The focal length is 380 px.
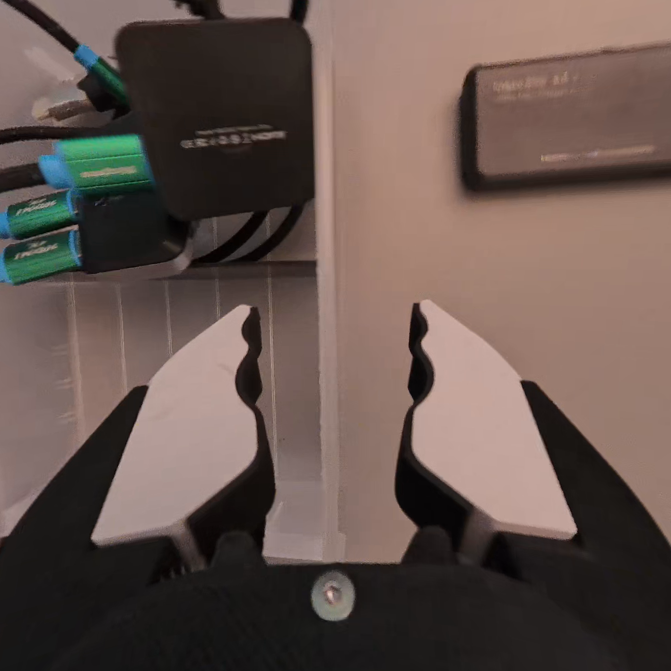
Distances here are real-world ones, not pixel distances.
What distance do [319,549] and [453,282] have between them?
0.187 meters

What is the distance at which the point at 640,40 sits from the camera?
196 mm

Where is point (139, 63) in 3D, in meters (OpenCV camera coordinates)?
(-0.060, -0.083, 0.116)

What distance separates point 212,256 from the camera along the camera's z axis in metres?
0.216

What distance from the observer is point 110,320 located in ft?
0.842

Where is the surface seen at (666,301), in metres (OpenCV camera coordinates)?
(0.181, -0.019, 0.206)

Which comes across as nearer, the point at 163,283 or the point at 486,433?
the point at 486,433

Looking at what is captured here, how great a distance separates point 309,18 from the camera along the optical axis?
13.3cm

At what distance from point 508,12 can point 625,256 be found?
14.8 cm

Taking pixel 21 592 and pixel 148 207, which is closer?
pixel 21 592

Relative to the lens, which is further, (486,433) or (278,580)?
(486,433)

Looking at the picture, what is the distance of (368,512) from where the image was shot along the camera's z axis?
0.802ft

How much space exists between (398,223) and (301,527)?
20.2cm

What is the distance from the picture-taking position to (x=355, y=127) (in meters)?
0.222

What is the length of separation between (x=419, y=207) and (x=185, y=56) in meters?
0.141

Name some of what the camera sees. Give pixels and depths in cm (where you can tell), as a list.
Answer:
- black HDMI switch (219, 112): 12.8 cm
- clear plastic tray (32, 367)
- dark flat box (612, 112): 18.1 cm

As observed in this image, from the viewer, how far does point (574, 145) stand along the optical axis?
0.609 ft

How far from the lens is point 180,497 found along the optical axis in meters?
0.067
